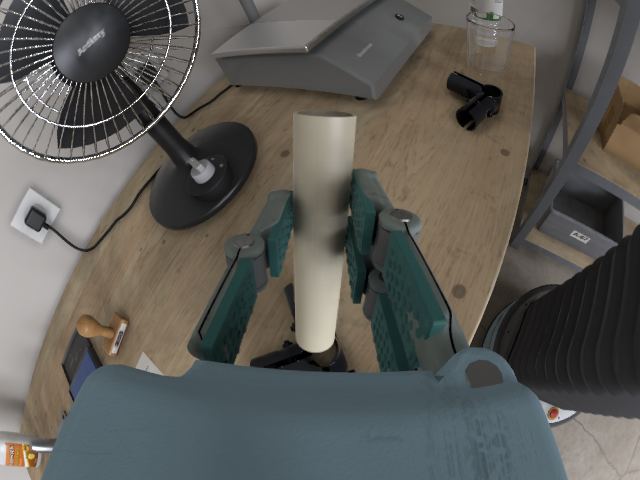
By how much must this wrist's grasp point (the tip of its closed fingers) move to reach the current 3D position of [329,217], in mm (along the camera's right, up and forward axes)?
(4, 3, -2)

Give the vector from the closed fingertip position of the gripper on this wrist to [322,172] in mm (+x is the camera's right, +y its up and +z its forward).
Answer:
(1, 21, -14)

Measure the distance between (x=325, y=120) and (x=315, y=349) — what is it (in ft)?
0.475

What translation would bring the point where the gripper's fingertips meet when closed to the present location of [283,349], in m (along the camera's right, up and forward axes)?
(-0.032, -0.103, 0.101)

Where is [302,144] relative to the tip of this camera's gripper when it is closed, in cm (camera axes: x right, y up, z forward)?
(-0.7, 3.3, -1.7)

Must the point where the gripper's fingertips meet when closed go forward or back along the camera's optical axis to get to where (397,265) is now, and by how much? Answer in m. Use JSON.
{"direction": "back", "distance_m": 0.056}

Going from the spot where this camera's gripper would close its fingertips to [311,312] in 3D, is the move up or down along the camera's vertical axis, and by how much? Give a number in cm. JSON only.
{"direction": "down", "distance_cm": 5.0}

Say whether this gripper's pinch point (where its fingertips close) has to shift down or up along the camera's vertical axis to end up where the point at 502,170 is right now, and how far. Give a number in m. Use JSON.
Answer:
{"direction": "up", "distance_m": 0.074}

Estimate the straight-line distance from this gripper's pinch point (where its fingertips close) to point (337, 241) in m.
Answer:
0.014

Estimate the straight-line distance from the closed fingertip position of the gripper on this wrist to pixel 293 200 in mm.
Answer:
18

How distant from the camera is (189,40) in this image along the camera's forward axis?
458 millimetres

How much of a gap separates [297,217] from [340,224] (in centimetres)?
2.1

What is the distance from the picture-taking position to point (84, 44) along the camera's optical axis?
141 mm

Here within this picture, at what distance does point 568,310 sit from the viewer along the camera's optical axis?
0.444 m

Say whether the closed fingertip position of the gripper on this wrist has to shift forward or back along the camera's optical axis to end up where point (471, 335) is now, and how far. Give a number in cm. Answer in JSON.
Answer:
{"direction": "forward", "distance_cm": 8.5}

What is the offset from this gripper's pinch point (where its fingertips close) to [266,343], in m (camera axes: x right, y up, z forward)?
(-0.054, -0.112, 0.135)

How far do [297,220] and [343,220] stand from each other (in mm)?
22

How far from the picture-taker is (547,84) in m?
0.694

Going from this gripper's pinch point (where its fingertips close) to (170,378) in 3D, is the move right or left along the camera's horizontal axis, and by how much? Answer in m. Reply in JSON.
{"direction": "left", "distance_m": 0.025}

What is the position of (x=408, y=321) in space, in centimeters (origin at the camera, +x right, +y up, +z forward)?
(2.2, -2.0, 6.5)
